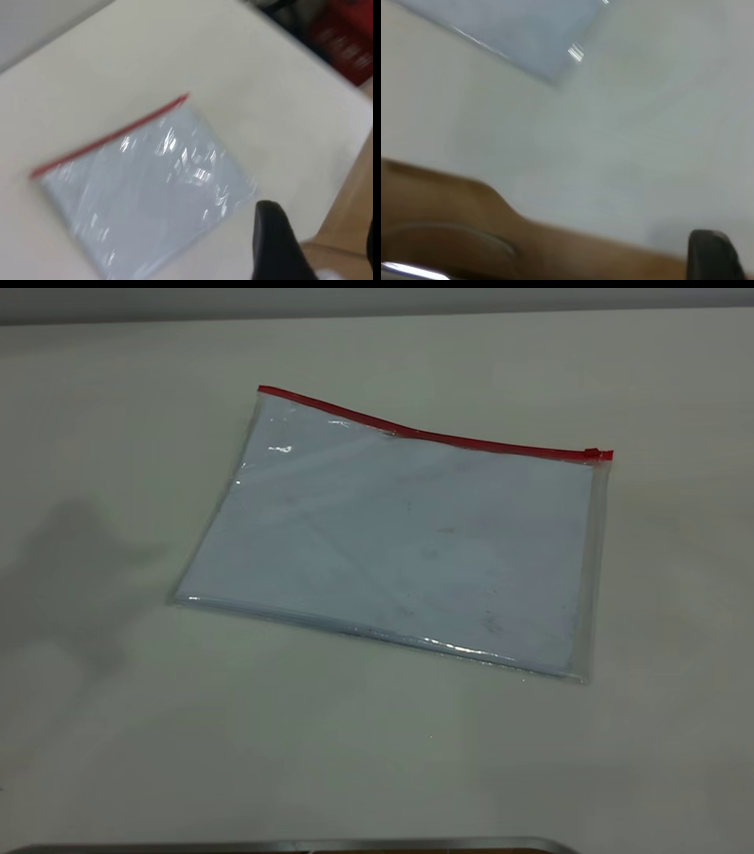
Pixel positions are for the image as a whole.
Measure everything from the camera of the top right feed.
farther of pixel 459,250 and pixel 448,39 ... Pixel 459,250
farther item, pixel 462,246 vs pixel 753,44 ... Pixel 462,246
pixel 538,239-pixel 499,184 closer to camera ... Pixel 499,184
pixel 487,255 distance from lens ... 1.28 m
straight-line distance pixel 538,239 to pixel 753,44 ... 0.84 m
